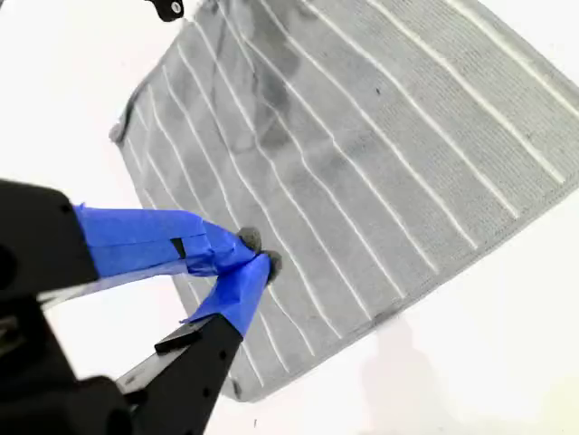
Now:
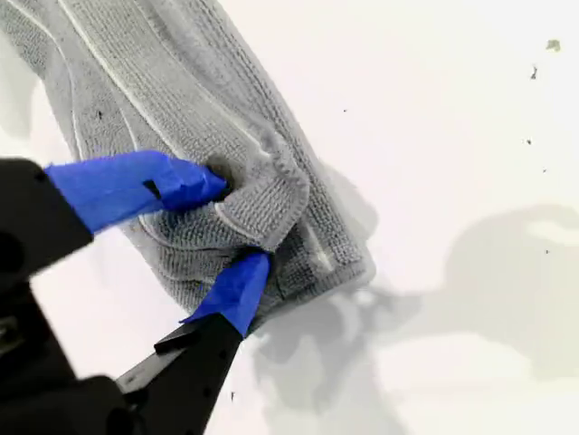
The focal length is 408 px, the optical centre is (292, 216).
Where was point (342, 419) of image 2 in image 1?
out of view
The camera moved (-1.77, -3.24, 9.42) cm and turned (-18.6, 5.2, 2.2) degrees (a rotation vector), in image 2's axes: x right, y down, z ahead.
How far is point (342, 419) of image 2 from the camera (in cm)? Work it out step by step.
In image 1: out of view, so can't triangulate
Estimated depth ≈ 17.1 cm
